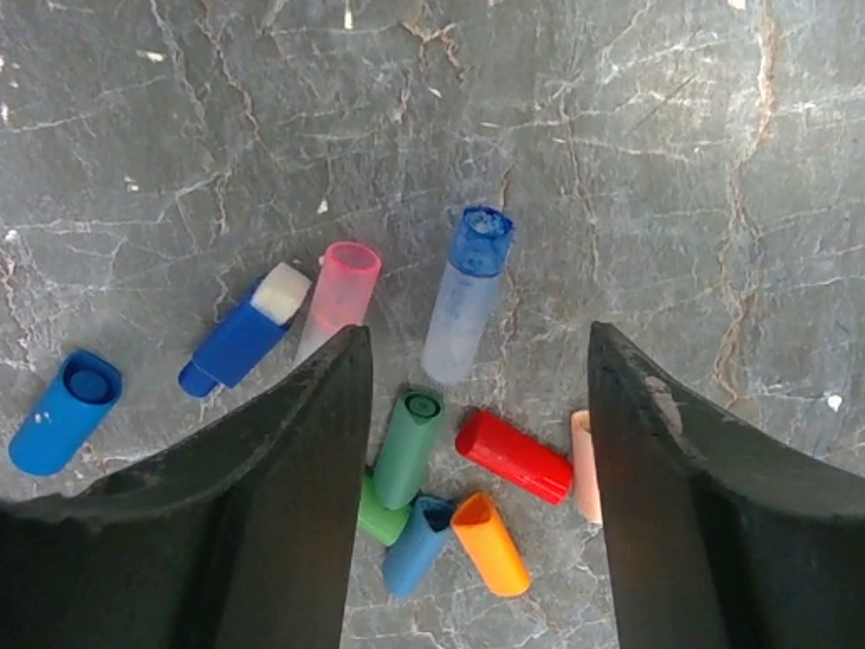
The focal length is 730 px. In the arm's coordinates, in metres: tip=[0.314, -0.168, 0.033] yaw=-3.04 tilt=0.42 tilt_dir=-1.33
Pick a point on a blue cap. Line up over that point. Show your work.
Blue cap: at (74, 406)
Spot straight below the gripper: (483, 299)
Gap right in the picture ≈ -0.097 m
Gap up in the picture ≈ -0.027 m
Picture right, in the arm's axes = (cos(yaw), sin(yaw)) = (cos(-3.04), sin(-3.04)) = (-0.995, -0.101)
Picture up, in the arm's axes = (-sin(yaw), cos(yaw)) = (0.101, -0.995)
Move = gap right * picture right + gap up * picture up = -0.097 * (-0.995, -0.101) + (-0.027) * (0.101, -0.995) = (0.094, 0.037) m
New position = tip + move = (0.314, -0.168) + (0.094, 0.037) = (0.408, -0.131) m
Distance to move = sqrt(0.094^2 + 0.037^2) = 0.101 m
Lined up already (within 0.02 m)? 0.101 >= 0.02, so no
